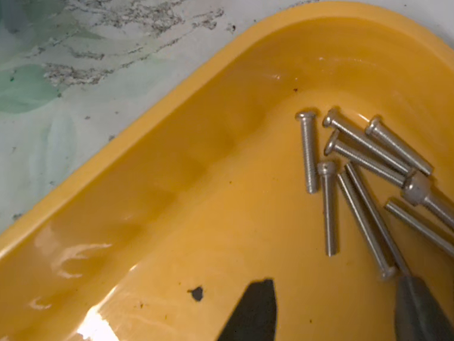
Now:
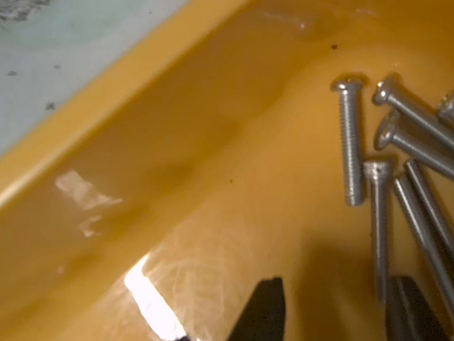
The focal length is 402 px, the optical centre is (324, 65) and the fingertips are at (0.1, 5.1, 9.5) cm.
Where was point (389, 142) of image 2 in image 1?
[333, 150]
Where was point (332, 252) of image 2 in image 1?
[298, 225]
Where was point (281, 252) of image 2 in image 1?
[264, 228]
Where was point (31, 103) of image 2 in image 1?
[99, 136]
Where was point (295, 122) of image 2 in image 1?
[272, 140]
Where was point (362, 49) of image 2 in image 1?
[314, 92]
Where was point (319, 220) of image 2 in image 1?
[289, 205]
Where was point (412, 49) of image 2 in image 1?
[346, 90]
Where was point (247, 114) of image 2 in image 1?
[239, 135]
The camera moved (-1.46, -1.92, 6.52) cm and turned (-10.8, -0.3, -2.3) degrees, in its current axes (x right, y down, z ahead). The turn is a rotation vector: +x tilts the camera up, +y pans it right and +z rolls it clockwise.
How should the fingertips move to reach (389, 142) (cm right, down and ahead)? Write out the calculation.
Match in image 1: (333, 150)
Lens distortion: small
With the camera's turn undone = (333, 150) rotated by (10.8, 0.3, 2.3) degrees = (333, 73)
Disparity in y = 73 − 142 = -69 px
Pixels from centre = 73 − 65 = 8 px
Depth = (focal length × move down − pixels from centre × move ahead) / disparity = (402 × (-1.92) − 8 × 6.52) / (-69) = (-771.84 − 52.16) / (-69) = -824 / (-69) = 11.9 cm
Right of the camera ≈ 1.9 cm
Down from the camera ≈ 2.1 cm
Offset = (right, down, depth) − fingertips = (1.9, 2.1, 11.9) − (0.1, 5.1, 9.5) = (1.8, -3.0, 2.4) cm
Would closing now pinch that exact spot? no
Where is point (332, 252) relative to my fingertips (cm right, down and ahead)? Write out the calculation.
Match in image 1: (298, 225)
Lens distortion: small
With the camera's turn undone = (298, 225) rotated by (10.8, 0.3, 2.3) degrees = (297, 141)
Disparity in y = 141 − 252 = -111 px
Pixels from centre = 141 − 65 = 76 px
Depth = (focal length × move down − pixels from centre × move ahead) / disparity = (402 × (-1.92) − 76 × 6.52) / (-111) = (-771.84 − 495.52) / (-111) = -1267.36 / (-111) = 11.4 cm
Right of the camera ≈ 0.2 cm
Down from the camera ≈ 4.9 cm
Offset = (right, down, depth) − fingertips = (0.2, 4.9, 11.4) − (0.1, 5.1, 9.5) = (0.1, -0.2, 1.9) cm
Would closing now pinch that exact spot? no
